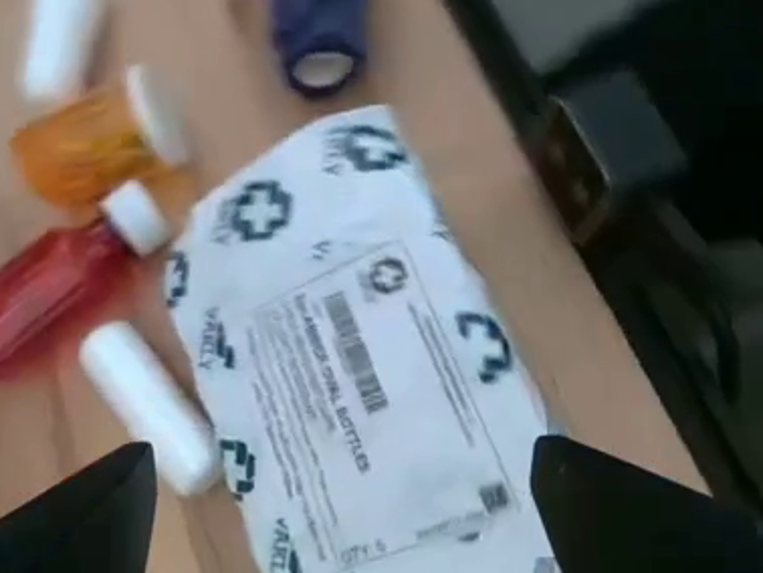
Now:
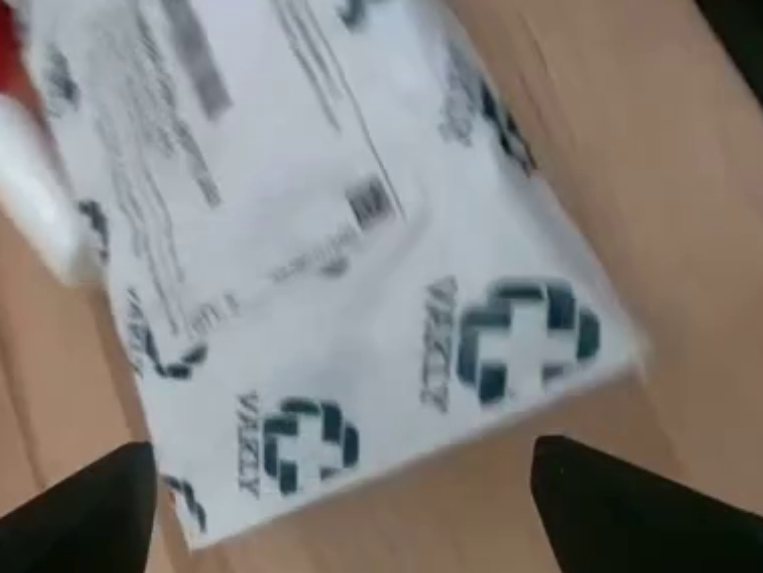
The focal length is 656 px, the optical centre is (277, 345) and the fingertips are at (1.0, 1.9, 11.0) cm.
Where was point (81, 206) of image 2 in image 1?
[224, 443]
